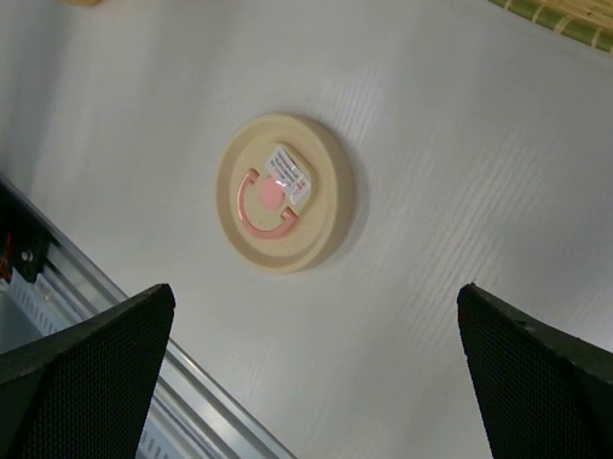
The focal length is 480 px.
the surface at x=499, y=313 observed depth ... 11.5 cm
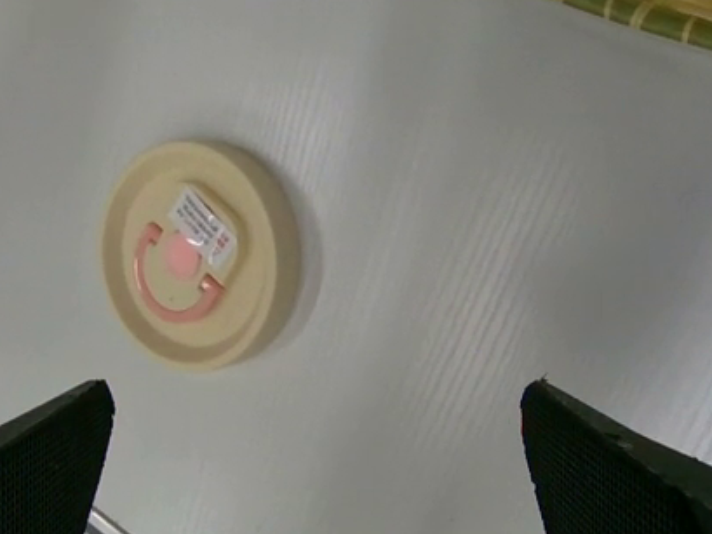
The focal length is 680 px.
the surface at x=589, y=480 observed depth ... 11.2 cm
